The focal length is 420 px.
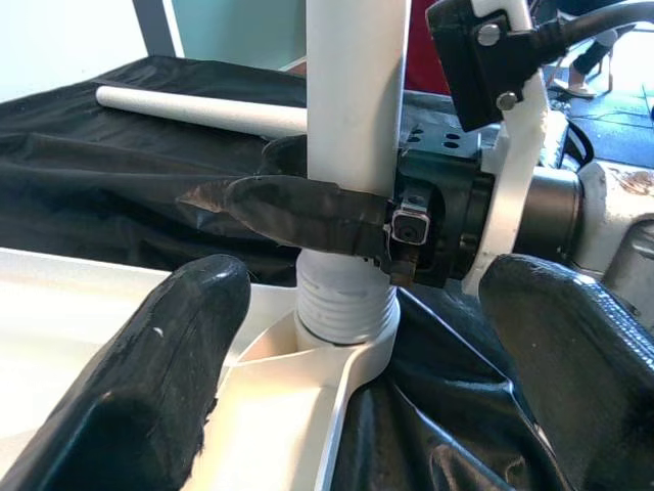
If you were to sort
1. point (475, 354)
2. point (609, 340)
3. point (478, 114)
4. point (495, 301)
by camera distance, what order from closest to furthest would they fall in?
1. point (609, 340)
2. point (495, 301)
3. point (478, 114)
4. point (475, 354)

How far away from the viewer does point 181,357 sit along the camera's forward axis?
0.066 meters

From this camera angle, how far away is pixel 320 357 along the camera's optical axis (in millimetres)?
206

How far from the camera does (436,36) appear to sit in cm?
12.4

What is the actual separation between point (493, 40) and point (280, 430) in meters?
0.176

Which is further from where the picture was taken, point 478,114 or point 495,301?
point 478,114

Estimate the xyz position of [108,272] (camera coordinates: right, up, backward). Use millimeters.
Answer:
(-133, -17, -246)

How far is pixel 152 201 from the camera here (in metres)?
0.314

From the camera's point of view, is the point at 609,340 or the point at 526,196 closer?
the point at 609,340

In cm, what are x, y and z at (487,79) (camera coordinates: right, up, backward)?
(4.7, 4.9, -12.4)

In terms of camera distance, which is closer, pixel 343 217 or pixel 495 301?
pixel 495 301

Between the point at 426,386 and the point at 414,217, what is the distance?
0.118m

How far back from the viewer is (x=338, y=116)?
0.155 metres

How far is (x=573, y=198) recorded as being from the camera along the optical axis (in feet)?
0.483

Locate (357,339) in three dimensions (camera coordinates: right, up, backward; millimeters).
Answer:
(13, -47, -207)

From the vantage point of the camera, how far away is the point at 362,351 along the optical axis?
0.207 m

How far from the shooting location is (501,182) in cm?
13.9

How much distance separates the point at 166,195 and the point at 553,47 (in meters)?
0.273

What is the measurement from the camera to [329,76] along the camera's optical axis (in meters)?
0.152

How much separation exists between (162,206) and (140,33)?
2.401 feet

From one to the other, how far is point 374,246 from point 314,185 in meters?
0.032

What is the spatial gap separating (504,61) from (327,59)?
0.062m

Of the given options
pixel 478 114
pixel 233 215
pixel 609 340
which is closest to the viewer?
pixel 609 340
